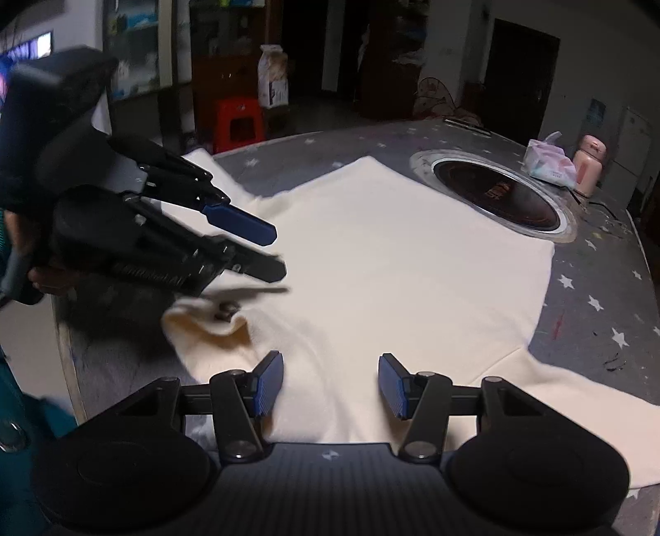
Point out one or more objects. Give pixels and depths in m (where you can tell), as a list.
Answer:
- tissue pack [546, 163]: 0.499 m
- red stool [239, 123]: 1.747 m
- round dark hob [495, 193]: 0.428 m
- pink bottle [590, 164]

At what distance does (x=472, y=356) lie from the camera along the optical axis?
0.597 feet

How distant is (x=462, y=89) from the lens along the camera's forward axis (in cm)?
328.4

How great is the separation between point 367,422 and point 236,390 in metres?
0.092

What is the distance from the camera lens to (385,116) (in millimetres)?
3468

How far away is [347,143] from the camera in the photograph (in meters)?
0.508

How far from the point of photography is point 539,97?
302.7cm

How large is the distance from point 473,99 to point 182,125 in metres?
3.773

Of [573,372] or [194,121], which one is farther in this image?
[194,121]

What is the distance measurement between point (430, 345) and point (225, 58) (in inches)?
90.64

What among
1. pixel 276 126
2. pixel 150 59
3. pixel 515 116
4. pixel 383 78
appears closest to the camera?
pixel 150 59

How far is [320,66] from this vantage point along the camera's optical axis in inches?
159.58

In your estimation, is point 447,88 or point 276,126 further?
point 447,88

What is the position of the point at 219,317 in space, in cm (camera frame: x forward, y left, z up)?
(17.8, 6.7, -1.9)

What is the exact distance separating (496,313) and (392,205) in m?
0.168

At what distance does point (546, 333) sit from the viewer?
212 millimetres

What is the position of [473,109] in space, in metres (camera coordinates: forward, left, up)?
(3.425, -2.011, 2.469)

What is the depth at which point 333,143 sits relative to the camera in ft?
1.646
